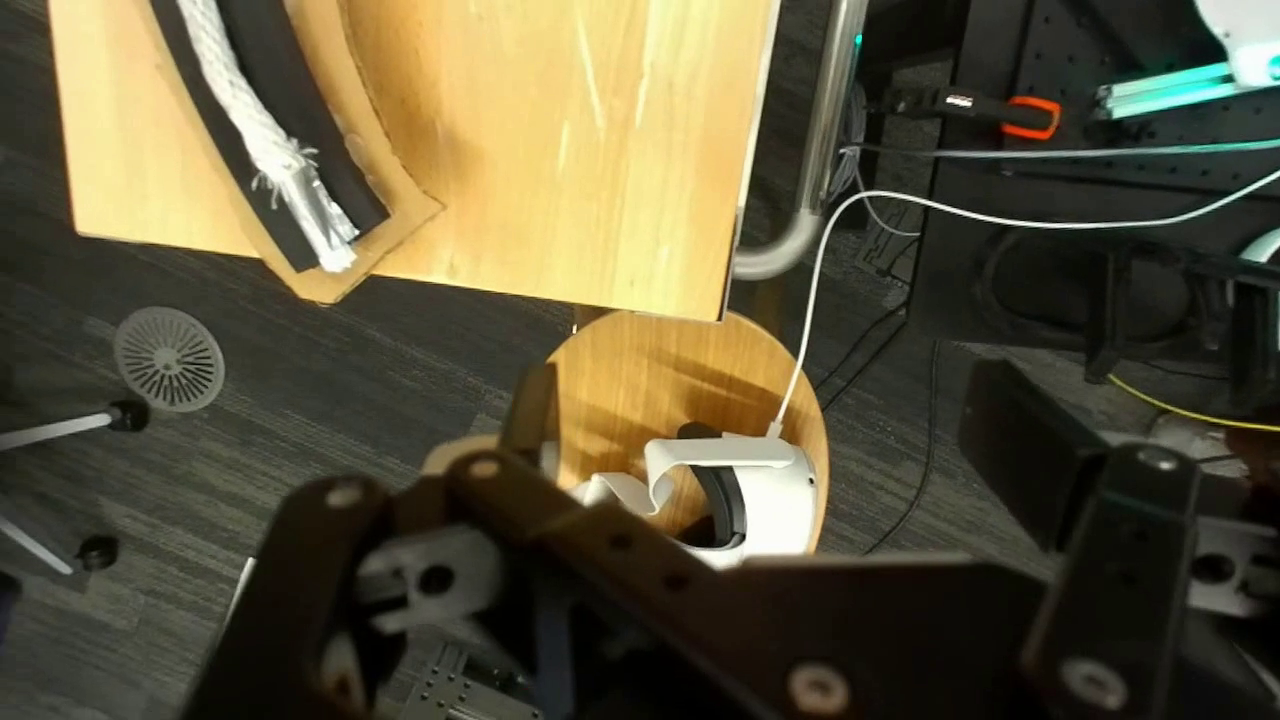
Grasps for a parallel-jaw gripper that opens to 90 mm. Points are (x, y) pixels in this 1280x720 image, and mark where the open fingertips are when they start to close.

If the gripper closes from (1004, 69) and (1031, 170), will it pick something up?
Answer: No

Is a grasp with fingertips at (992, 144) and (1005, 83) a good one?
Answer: Yes

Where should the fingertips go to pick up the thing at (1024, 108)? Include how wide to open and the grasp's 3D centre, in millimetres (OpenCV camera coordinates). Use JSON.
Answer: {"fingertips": [[982, 138], [994, 86]], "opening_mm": 40, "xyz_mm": [274, -192, 586]}

